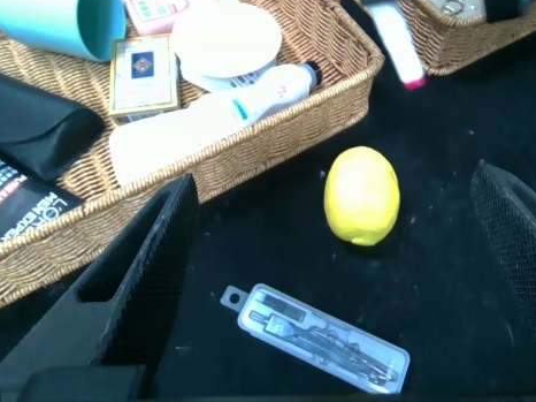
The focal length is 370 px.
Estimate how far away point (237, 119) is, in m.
0.302
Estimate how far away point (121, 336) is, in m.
0.069
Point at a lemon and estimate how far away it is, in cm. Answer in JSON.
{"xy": [362, 195], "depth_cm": 27.8}
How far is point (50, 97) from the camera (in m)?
0.319
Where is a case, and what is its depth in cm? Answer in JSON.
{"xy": [316, 339], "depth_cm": 27.0}
